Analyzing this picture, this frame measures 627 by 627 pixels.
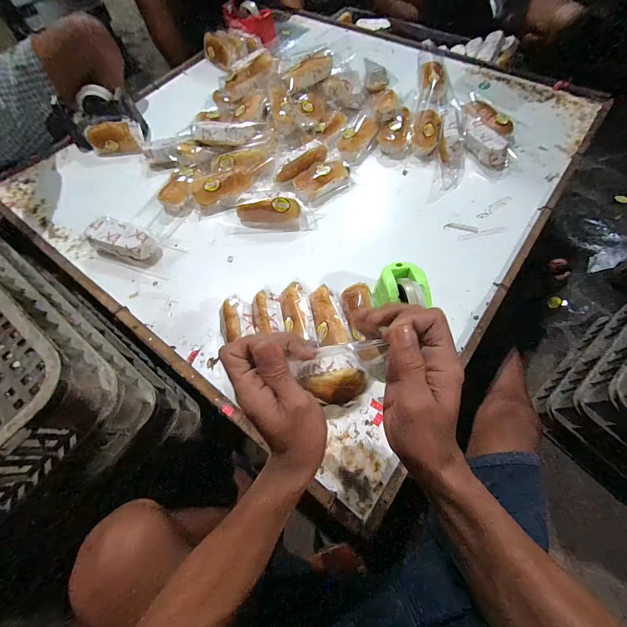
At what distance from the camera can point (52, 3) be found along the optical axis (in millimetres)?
1191

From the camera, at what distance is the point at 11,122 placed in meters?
0.796

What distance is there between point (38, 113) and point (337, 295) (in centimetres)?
103.2

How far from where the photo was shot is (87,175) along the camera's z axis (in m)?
0.764

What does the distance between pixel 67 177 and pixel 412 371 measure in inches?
39.27

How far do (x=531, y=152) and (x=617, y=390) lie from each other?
588mm

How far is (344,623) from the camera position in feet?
1.060

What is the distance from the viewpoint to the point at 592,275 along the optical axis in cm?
89.4

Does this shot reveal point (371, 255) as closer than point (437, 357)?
No

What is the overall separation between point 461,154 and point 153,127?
912 millimetres

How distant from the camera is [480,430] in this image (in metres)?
0.529

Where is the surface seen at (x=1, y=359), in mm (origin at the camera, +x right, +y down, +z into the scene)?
(-420, 61, 389)

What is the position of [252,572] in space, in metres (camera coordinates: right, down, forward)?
(-0.049, 0.206, 0.230)

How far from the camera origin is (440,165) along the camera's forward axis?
27.73 inches

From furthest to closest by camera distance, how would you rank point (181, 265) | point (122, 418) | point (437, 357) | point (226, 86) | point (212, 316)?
point (226, 86) > point (181, 265) > point (212, 316) > point (122, 418) > point (437, 357)

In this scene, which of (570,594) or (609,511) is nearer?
(570,594)

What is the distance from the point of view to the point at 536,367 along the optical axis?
75.3 cm

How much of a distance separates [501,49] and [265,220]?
111.0 cm

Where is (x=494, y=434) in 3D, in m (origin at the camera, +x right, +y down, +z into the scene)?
(0.319, 0.212, 0.507)

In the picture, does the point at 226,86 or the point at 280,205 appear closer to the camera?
the point at 280,205

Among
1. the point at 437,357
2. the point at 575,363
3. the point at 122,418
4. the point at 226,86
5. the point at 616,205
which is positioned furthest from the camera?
the point at 616,205

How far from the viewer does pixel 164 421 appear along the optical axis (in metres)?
0.520

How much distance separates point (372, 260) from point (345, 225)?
0.365ft
